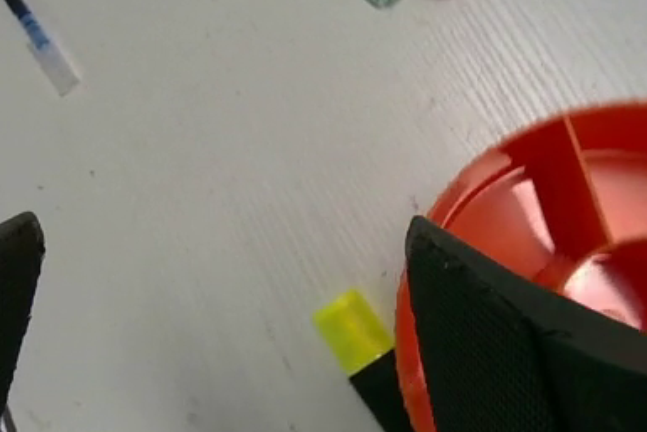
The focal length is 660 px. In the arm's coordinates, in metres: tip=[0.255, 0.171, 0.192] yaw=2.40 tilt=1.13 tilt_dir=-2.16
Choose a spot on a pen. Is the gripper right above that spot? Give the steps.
Pen: pixel (56, 68)
Spot straight below the gripper: (352, 272)
Error right in the image ≈ -0.174 m
Error up in the image ≈ 0.121 m
Image right, in the arm's axes = (cos(yaw), sin(yaw)) = (cos(2.40), sin(2.40)) = (-0.737, 0.675)
Image up, in the arm's axes = (-sin(yaw), cos(yaw)) = (-0.675, -0.737)
Move = error right · image right + error up · image up = -0.174 · (-0.737, 0.675) + 0.121 · (-0.675, -0.737) = (0.047, -0.207) m
Goal = tip + move = (0.255, 0.171) + (0.047, -0.207) = (0.302, -0.036) m
Length of the move = √(0.047² + (-0.207)²) = 0.212 m
Lined up (within 0.02 m)? 0.212 ≥ 0.02, so no
